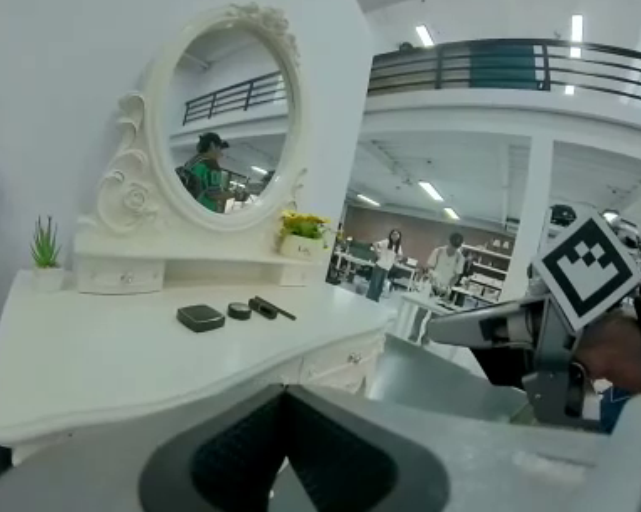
point (x=403, y=89) vs point (x=343, y=485) nearer:
Point (x=343, y=485).
camera range to point (x=383, y=37):
3.10 m.
point (x=427, y=350) z-depth:
2.67 m.
point (x=455, y=52) z-depth:
2.53 m.
